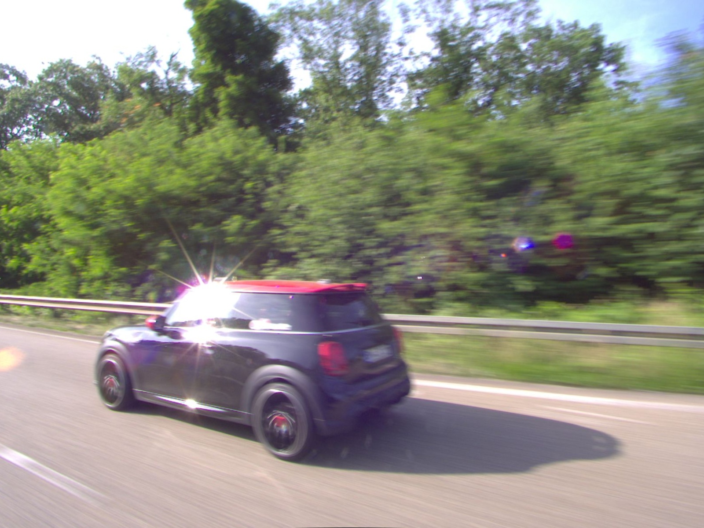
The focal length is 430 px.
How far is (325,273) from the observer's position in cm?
1326

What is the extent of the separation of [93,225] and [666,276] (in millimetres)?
17166

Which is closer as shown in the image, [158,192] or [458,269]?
[458,269]

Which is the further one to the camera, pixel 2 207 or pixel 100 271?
pixel 2 207

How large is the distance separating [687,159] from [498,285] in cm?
485

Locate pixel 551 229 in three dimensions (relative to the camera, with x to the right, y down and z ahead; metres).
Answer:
(5.21, -0.86, 11.37)

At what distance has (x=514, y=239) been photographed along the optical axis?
10872 mm

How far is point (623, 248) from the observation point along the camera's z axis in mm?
10829

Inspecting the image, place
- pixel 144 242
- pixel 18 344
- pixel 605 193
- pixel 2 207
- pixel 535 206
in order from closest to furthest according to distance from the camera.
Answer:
1. pixel 18 344
2. pixel 605 193
3. pixel 535 206
4. pixel 144 242
5. pixel 2 207

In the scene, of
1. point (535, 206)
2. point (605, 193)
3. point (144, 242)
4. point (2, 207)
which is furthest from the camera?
point (2, 207)

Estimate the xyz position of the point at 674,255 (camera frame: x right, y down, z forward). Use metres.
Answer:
(7.48, -0.18, 10.09)

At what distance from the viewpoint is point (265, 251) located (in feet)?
50.7

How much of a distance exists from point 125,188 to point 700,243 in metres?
16.6

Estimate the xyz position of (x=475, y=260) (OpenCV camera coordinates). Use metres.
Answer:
(3.32, -0.08, 11.64)

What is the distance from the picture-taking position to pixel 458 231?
1142 centimetres

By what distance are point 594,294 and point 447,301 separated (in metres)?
3.79

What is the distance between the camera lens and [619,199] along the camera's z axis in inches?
448

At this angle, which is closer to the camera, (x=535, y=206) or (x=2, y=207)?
(x=535, y=206)

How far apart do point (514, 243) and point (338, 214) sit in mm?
5417

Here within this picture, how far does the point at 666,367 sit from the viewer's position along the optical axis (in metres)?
6.26

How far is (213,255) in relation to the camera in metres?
15.5

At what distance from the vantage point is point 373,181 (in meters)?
13.4

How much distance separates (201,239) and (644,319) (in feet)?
44.8
